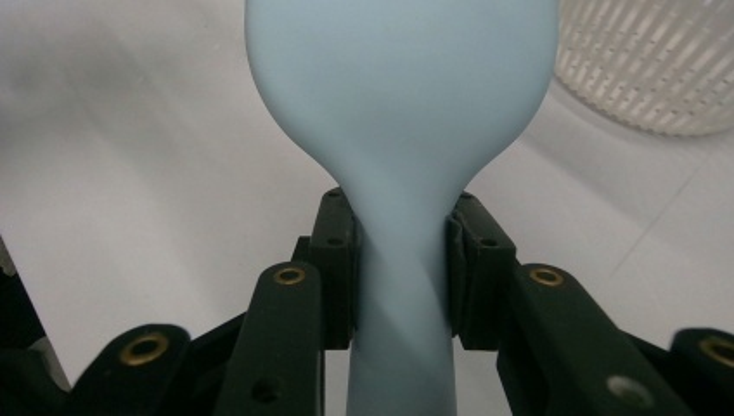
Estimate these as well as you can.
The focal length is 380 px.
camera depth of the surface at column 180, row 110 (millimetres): 239
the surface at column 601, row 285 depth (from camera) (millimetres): 170
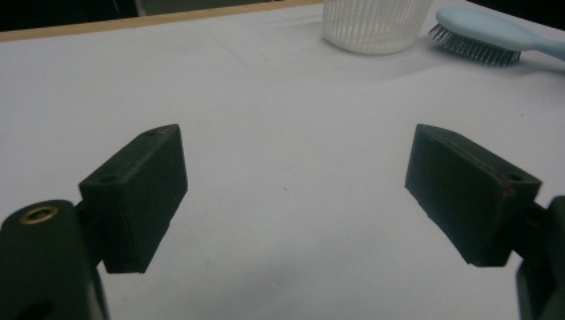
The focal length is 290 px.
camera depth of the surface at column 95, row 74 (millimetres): 273
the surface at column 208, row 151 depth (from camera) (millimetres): 207
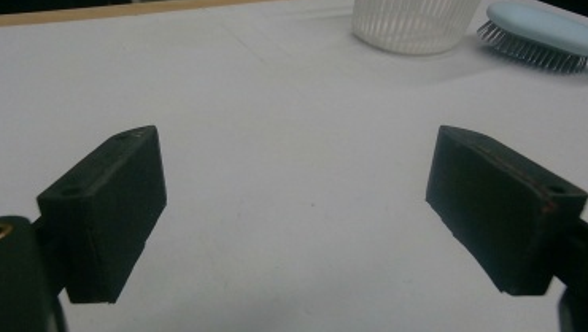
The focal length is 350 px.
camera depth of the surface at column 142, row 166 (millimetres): 86
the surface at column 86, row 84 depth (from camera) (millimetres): 257
